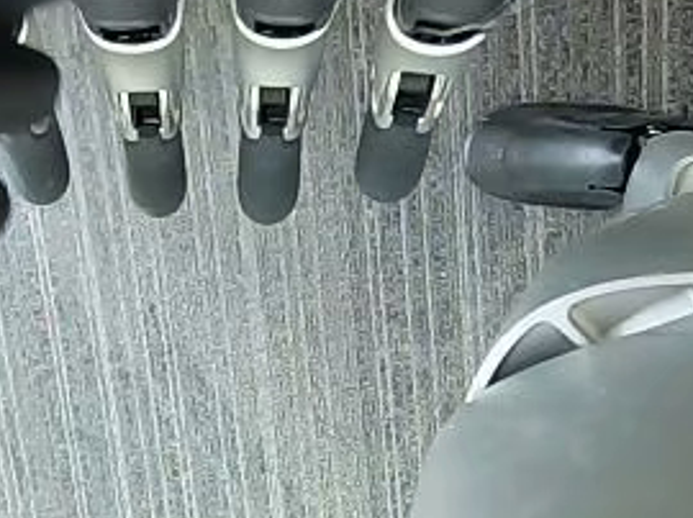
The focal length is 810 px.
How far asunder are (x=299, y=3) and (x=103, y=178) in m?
0.563

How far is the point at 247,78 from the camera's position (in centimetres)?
18.1

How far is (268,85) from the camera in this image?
0.187 meters

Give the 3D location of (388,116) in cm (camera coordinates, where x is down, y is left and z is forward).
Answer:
(-3.4, -1.0, 20.5)

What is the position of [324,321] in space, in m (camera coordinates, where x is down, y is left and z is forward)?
(0.051, 0.018, 0.648)

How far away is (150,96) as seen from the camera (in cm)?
15.0

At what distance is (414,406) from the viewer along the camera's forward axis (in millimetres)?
644

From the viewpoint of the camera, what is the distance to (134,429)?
0.686 m

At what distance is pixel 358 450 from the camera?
2.148ft

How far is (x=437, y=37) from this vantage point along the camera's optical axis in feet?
0.515

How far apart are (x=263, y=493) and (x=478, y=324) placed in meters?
0.228

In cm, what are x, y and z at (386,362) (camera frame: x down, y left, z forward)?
(8.3, -3.0, 64.4)

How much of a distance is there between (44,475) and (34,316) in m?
0.152

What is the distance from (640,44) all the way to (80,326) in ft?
1.568

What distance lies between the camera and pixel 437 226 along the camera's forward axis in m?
0.627

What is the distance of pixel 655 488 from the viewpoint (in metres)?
0.130

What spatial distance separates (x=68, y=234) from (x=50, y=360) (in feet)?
0.386
